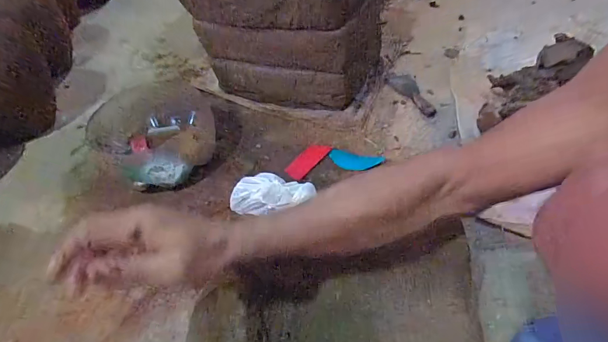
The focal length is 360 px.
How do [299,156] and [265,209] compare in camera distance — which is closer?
[265,209]

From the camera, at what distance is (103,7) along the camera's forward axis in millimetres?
1380

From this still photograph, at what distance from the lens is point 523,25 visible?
1.003 metres

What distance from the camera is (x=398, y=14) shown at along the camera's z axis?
3.421 ft

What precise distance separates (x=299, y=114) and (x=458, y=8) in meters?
0.691

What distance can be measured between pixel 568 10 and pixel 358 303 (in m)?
1.118

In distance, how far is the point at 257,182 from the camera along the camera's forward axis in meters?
0.665

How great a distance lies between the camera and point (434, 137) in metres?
0.776

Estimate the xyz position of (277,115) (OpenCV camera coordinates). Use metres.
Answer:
(-0.065, -0.136, 0.869)

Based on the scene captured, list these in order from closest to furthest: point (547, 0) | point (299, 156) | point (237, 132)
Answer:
point (299, 156) → point (237, 132) → point (547, 0)

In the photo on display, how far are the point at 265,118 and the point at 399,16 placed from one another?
1.741ft

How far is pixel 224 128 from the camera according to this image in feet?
2.822

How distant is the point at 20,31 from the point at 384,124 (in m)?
1.090

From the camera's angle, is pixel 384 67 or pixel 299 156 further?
pixel 384 67

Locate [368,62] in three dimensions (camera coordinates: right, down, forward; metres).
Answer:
(0.169, -0.285, 0.934)

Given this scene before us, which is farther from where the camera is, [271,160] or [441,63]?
[441,63]

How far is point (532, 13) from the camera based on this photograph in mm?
1058

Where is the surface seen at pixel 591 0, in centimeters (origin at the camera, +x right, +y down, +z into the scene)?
(88.0, -52.2, 107.4)

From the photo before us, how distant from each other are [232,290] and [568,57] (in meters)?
0.732

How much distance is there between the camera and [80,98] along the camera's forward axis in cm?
118.6

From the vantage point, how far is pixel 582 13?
107.8 cm

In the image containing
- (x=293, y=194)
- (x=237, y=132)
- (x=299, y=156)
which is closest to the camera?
(x=293, y=194)

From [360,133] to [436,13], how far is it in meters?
0.582
